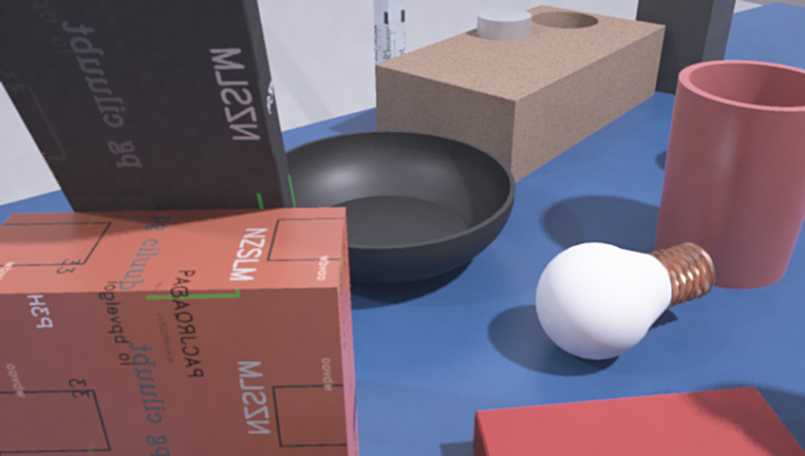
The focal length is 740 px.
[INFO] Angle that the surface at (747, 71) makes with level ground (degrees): 89
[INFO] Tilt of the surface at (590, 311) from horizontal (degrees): 66
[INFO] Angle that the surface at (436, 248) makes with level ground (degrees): 88
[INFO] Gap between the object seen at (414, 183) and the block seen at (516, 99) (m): 0.035
